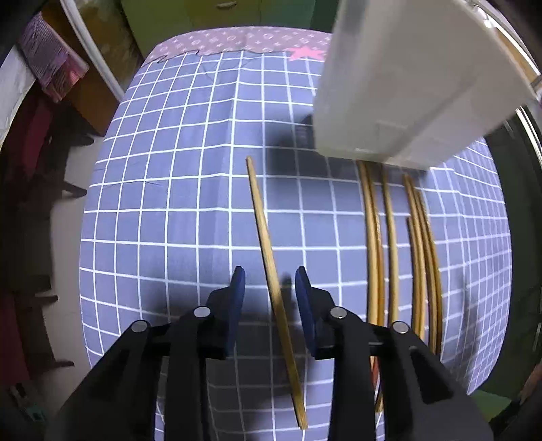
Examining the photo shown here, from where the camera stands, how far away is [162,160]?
16.0 cm

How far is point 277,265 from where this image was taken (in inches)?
5.76

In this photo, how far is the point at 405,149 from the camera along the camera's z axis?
137 millimetres

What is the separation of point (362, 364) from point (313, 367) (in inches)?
4.10

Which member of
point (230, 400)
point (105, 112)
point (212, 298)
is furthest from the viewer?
point (105, 112)

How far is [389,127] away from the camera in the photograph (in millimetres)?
113

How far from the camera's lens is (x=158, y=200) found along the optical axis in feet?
0.499

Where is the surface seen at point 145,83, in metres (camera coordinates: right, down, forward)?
(-0.155, -0.174, 0.183)

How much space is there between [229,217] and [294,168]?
0.064 meters

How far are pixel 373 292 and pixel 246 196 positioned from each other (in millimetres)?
124

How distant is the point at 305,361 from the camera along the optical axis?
0.131 metres

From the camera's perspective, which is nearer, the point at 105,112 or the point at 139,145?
the point at 139,145

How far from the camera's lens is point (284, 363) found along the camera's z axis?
0.130 m

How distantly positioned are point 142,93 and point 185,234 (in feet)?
0.617

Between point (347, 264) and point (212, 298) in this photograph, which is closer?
point (212, 298)

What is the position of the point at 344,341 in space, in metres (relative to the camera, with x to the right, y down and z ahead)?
(0.027, 0.042, 0.062)

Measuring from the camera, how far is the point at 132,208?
0.491ft
